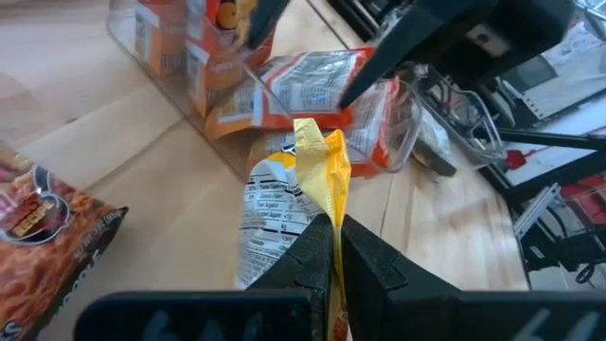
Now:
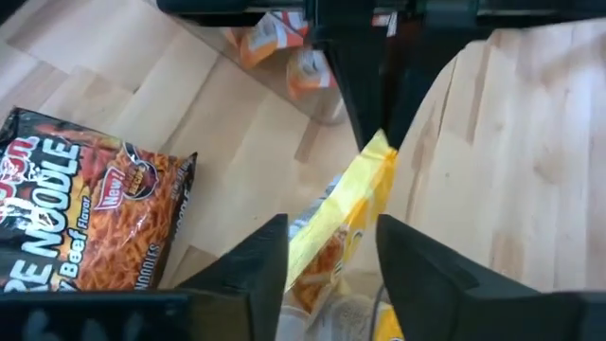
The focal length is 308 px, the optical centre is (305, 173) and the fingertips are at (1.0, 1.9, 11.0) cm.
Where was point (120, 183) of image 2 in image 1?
[4, 215]
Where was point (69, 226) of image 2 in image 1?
out of view
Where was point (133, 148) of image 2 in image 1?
[47, 175]
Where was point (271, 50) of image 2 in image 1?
[242, 126]
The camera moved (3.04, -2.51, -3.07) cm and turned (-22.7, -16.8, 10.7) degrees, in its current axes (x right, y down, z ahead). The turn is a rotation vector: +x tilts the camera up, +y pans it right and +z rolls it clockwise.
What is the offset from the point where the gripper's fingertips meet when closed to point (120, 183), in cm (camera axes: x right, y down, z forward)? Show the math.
In image 1: (4, 215)
Lens distortion: small
With the camera's turn undone = (4, 215) rotated by (22.7, 16.8, -10.7) degrees = (145, 133)
Parallax in y = 133 - 183 = -50 px
Pixels from centre = 133 - 173 = -40 px
Depth = (focal length × move down - pixels from centre × move ahead) / parallax = (308 × (-2.51) - (-40) × (-3.07)) / (-50) = (-773.08 - 122.8) / (-50) = -895.88 / (-50) = 17.9 cm
Right of the camera = (x - centre x) × depth / focal length = (120 - 305) × 17.9 / 308 = -10.8 cm
Down from the camera = (y - centre y) × depth / focal length = (183 - 173) × 17.9 / 308 = 0.6 cm
Offset = (right, down, depth) - fingertips = (-10.8, 0.6, 17.9) - (1.0, 1.9, 11.0) = (-11.8, -1.3, 6.9) cm
Between the fingers? no
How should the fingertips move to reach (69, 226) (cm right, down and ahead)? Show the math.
In image 1: out of view, so can't triangulate
Depth by eye ≈ 16.8 cm
Right of the camera ≈ -13.1 cm
Down from the camera ≈ 2.9 cm
Offset = (right, down, depth) - fingertips = (-13.1, 2.9, 16.8) - (1.0, 1.9, 11.0) = (-14.1, 1.0, 5.8) cm
Between the fingers? no
